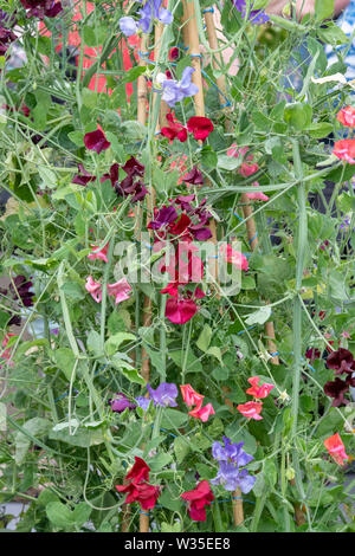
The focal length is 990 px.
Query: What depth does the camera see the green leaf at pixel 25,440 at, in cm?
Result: Approx. 130 cm
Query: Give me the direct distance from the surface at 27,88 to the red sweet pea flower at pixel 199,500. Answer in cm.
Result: Approx. 62 cm
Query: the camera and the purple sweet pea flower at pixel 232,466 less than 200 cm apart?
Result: Yep
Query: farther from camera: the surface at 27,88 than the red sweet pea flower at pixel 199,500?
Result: Yep
